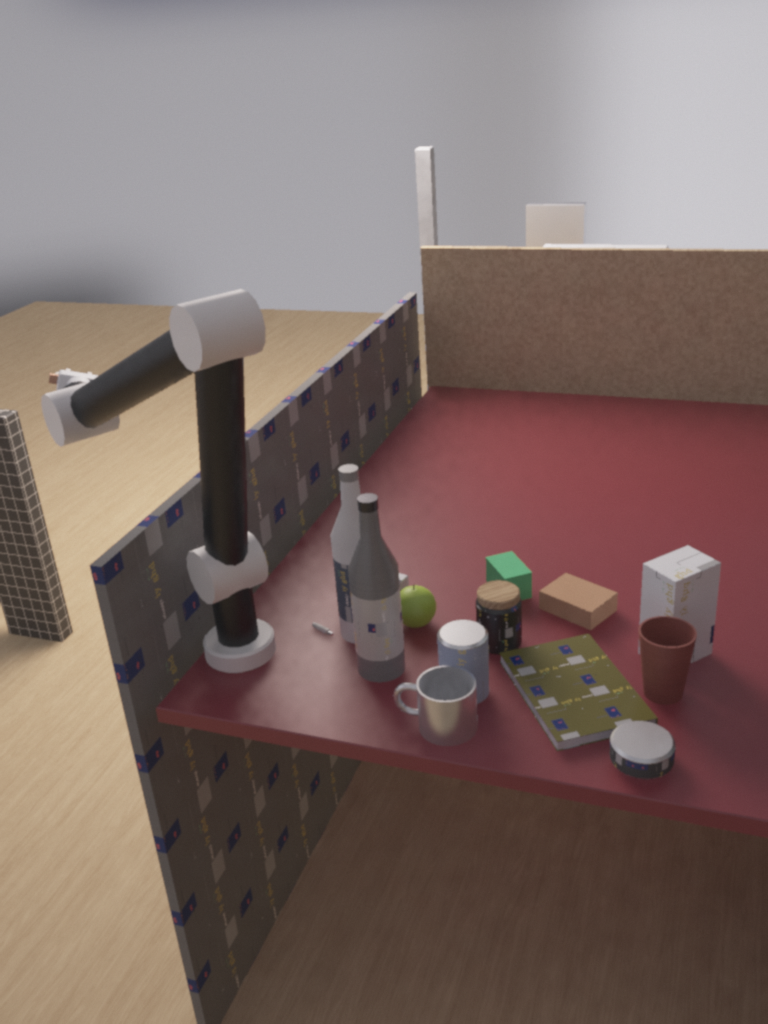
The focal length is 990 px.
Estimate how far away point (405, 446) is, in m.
2.35
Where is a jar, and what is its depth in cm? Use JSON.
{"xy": [500, 615], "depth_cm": 154.6}
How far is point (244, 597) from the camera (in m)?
1.56
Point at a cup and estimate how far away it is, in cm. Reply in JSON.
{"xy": [665, 660], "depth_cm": 140.4}
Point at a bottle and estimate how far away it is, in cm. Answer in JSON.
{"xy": [375, 599], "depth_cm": 147.5}
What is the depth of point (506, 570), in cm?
171.7
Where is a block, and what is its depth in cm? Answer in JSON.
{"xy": [510, 572], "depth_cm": 171.0}
